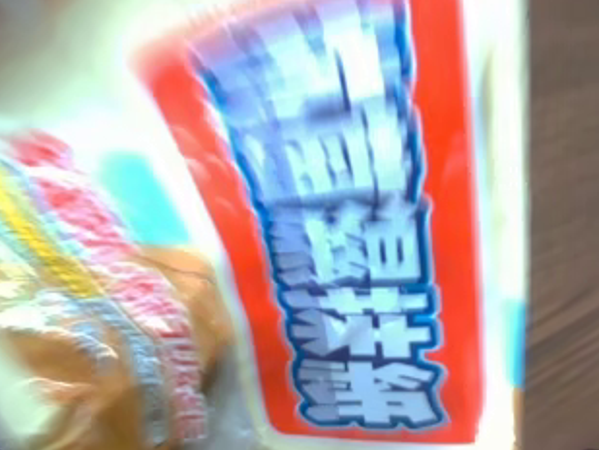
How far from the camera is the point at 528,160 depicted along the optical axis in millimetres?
177

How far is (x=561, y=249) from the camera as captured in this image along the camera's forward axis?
0.670 ft

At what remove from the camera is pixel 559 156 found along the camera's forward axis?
0.18m

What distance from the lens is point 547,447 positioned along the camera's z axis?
264mm

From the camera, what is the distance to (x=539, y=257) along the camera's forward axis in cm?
20.0

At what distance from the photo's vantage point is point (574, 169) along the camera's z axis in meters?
0.19

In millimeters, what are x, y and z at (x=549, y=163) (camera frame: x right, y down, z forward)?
(71, -17, 182)

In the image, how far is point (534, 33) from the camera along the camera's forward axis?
15.8 cm

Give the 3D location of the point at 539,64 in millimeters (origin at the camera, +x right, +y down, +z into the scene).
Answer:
(61, -40, 163)

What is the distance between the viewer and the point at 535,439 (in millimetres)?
256

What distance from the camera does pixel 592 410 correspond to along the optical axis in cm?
26.9

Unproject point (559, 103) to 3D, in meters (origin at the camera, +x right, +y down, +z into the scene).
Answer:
(0.070, -0.032, 0.173)
